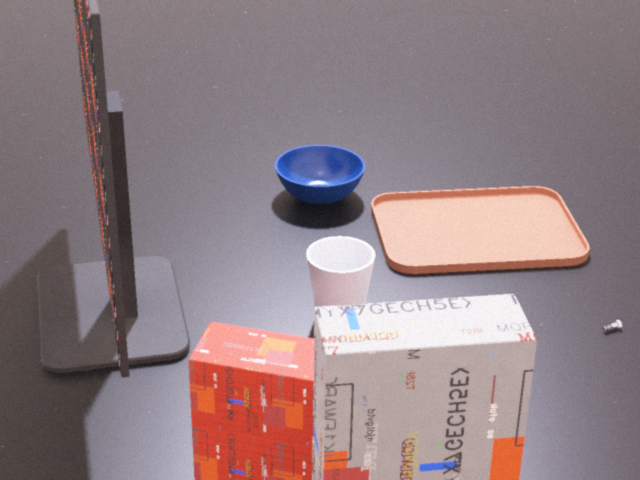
Q1. Which is nearer to the camera, would you say: the cup seen at (340, 282) or the tray seen at (477, 230)?
A1. The cup

Q2. Report the depth value at the bowl seen at (319, 172). Give it in cm. A rough figure will do. Write numbers in words.
A2. One hundred seventy-nine centimetres

Q3. Measure how much further back the point at (308, 255) is relative to the point at (282, 471). Give it in cm. A rough figure will do. Write numbers in words.
A3. Thirty-five centimetres

